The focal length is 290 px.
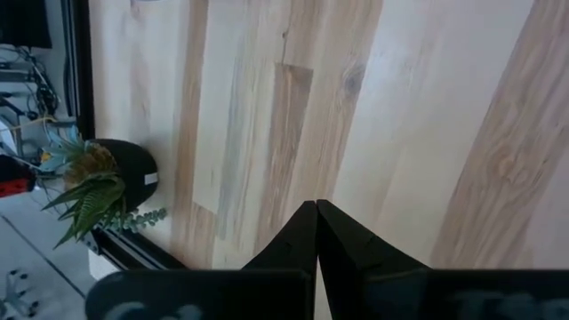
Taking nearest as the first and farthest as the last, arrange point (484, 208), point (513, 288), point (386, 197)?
point (513, 288) → point (484, 208) → point (386, 197)

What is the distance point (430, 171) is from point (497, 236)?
6.3 centimetres

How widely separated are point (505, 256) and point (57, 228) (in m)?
3.74

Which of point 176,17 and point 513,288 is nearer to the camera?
point 513,288

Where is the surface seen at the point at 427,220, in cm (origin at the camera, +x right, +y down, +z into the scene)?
(10.9, 4.5, 22.4)

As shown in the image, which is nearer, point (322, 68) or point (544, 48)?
point (544, 48)

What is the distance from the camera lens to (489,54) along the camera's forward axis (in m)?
0.18

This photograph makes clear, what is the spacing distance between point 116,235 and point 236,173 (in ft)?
0.96

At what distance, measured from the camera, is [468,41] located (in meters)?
0.19

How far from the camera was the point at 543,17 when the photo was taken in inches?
6.54

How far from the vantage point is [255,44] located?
0.886ft

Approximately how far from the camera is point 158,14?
32.9 centimetres

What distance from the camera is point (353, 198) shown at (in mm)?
252

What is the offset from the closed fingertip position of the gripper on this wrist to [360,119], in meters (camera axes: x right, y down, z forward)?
(0.049, -0.054, 0.125)

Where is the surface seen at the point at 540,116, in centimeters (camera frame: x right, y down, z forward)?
(15.7, -2.8, 17.6)

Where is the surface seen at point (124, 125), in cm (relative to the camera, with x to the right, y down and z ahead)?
(-23.5, -5.3, 41.1)

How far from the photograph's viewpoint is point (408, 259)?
63mm

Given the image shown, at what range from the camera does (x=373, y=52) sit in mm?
218

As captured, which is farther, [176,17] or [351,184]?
[176,17]

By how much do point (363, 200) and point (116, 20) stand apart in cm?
38.2

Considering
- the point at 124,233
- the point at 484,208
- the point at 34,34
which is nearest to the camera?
the point at 484,208

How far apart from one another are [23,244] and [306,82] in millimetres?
4621

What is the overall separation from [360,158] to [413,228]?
0.07 metres

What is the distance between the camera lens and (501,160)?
191 mm

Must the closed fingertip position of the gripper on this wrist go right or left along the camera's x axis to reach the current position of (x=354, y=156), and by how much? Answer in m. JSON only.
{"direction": "right", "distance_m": 0.047}

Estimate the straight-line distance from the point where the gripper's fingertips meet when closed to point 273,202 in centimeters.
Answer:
19.3

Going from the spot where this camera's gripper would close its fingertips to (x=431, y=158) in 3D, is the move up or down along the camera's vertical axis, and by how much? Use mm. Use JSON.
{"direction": "up", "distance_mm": 22}
